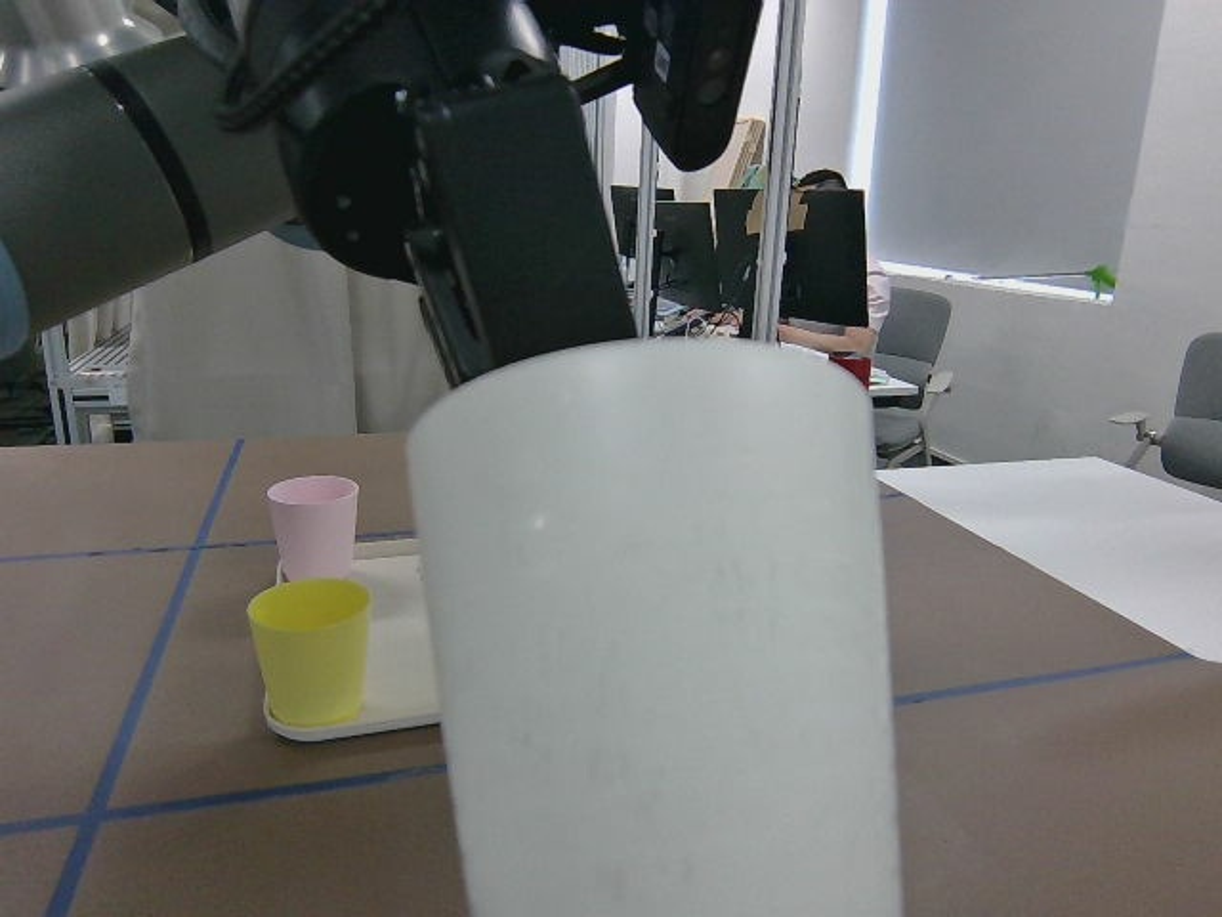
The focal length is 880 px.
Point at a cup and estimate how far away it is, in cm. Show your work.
Pixel: (312, 621)
Endpoints: (309, 579), (309, 726)
Size in the image = 726 - 579 = 147 px
Real size ≈ 9.8 cm
Depth = focal length * real size / size in the image = 880 * 9.8 / 147 = 58.7 cm
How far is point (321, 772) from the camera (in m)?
0.546
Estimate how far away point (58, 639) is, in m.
0.694
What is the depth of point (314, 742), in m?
0.575
